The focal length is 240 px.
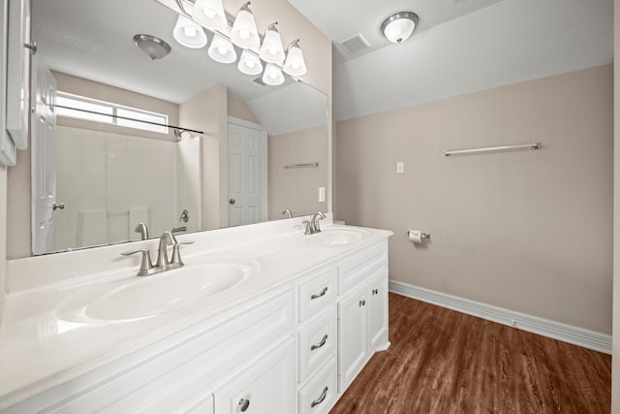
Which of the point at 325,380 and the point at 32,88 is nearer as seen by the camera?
the point at 32,88

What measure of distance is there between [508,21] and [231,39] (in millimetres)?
1868

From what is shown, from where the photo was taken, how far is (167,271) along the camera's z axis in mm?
902

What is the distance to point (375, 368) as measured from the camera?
1547 mm

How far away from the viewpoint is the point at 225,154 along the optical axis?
131cm

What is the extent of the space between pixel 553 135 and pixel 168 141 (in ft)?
8.50

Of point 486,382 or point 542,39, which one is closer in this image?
point 486,382

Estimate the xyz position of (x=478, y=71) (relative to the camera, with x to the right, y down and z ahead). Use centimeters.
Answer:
(138, -112, 201)

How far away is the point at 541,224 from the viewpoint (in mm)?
1917

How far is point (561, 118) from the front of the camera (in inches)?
71.5

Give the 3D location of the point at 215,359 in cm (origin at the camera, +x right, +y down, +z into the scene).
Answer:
(-26, 42, 68)

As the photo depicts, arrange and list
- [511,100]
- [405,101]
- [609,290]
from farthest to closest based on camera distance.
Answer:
[405,101] > [511,100] > [609,290]

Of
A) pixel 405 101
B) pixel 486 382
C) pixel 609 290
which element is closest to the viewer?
pixel 486 382

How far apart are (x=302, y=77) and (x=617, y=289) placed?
1958 mm

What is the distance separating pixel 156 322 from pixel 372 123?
9.01 feet

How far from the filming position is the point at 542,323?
1910 millimetres

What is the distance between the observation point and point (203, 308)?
628 mm

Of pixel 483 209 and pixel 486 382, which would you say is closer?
pixel 486 382

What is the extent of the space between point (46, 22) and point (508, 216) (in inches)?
114

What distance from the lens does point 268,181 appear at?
1578 millimetres

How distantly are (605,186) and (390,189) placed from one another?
1525 millimetres

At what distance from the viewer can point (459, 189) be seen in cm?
227

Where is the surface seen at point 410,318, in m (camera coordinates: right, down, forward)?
(0.89, 0.99, 2.18)
